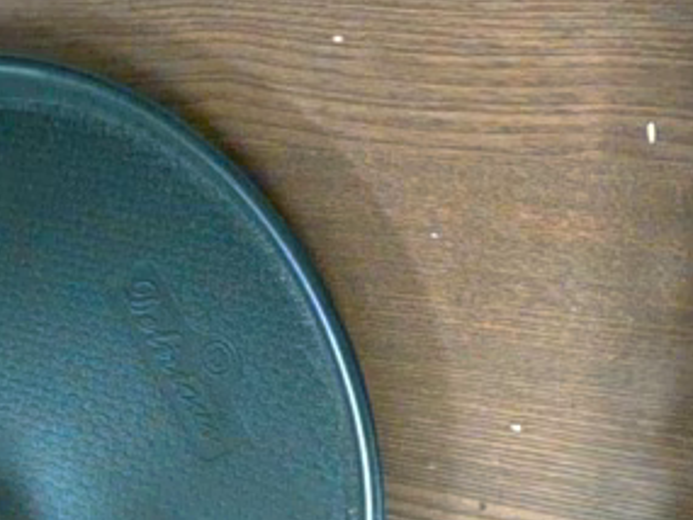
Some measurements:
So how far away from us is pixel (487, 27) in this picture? Pixel (487, 27) sits about 12 inches away.
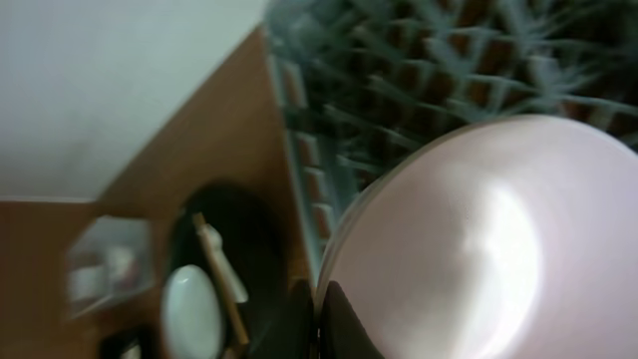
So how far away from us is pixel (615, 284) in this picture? Pixel (615, 284) sits about 4 inches away.
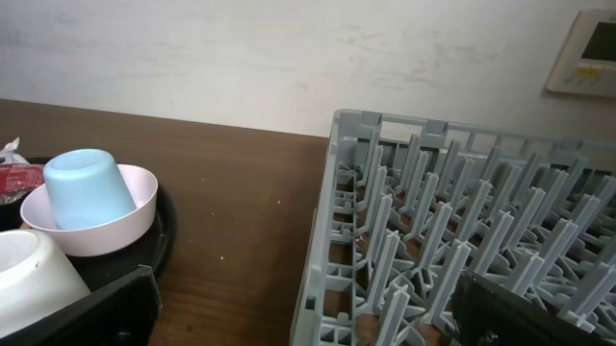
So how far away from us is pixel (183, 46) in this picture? Pixel (183, 46) sits about 22 inches away.
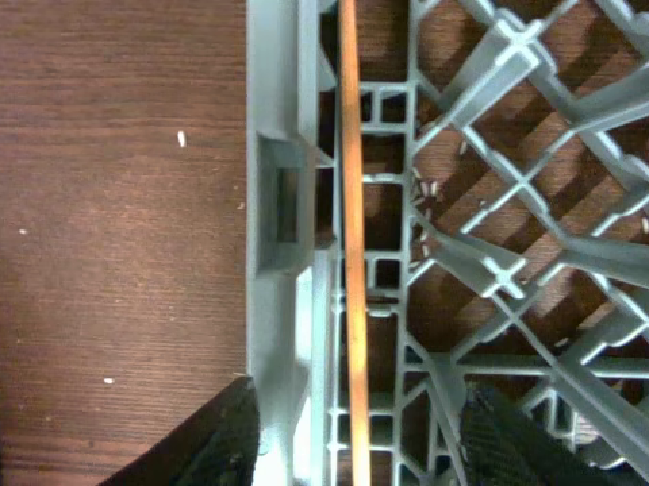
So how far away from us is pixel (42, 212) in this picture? Pixel (42, 212) sits about 8 inches away.
